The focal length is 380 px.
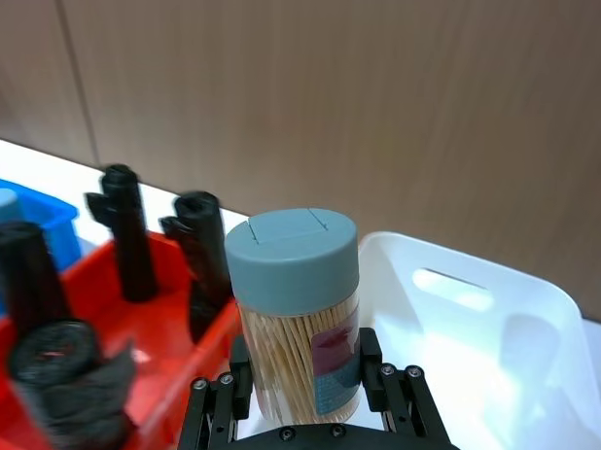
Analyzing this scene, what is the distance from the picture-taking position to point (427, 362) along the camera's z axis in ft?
1.348

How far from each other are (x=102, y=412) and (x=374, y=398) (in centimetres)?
16.9

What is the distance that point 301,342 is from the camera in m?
0.124

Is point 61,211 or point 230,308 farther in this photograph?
point 61,211

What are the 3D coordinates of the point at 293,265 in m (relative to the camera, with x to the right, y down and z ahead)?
(-0.002, 0.012, 0.113)

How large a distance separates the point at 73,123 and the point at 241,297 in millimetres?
686

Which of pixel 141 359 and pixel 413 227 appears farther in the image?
pixel 413 227

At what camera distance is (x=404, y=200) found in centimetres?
50.1

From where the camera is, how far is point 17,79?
0.656 m

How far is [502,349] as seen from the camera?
0.399 m

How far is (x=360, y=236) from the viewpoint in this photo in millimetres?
556

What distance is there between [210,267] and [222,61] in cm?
29.4

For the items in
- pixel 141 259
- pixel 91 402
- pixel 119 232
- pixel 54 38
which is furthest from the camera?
pixel 54 38

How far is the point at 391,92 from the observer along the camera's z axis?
1.439 ft

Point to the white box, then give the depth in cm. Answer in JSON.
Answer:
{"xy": [512, 324], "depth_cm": 38.4}

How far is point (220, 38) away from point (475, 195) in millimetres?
372

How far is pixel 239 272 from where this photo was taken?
4.79 inches

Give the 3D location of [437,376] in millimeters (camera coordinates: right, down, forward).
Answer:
(142, 158, 397)
